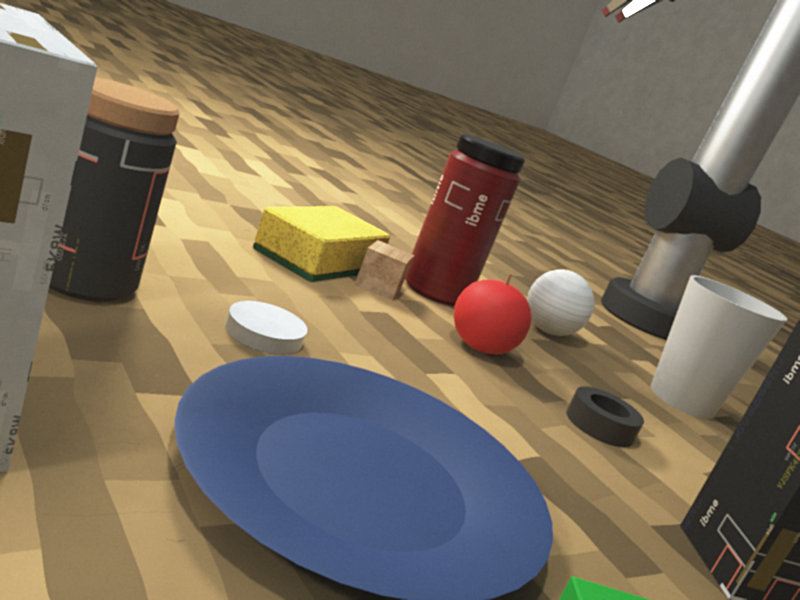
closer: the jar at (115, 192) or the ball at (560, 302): the jar
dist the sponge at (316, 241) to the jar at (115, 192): 22 cm
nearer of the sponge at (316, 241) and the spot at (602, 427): the spot at (602, 427)
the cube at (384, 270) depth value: 67 cm
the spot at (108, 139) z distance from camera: 43 cm
